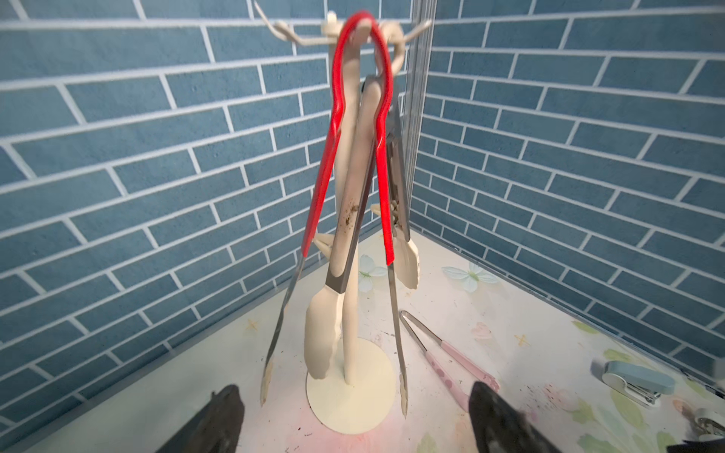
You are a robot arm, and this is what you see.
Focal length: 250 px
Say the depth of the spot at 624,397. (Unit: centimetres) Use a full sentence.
In camera coordinates, the spot at 624,397 has a depth of 38.4cm.
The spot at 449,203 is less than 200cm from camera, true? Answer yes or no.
Yes
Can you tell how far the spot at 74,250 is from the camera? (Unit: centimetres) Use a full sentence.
The range from the camera to the spot at 74,250 is 31.5cm.
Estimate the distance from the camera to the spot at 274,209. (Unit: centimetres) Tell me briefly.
The camera is separated from the spot at 274,209 by 48.5cm.
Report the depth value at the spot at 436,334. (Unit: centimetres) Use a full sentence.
In camera coordinates, the spot at 436,334 has a depth of 46.3cm.
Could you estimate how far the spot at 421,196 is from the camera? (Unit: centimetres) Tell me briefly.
The spot at 421,196 appears at a camera distance of 72.3cm.
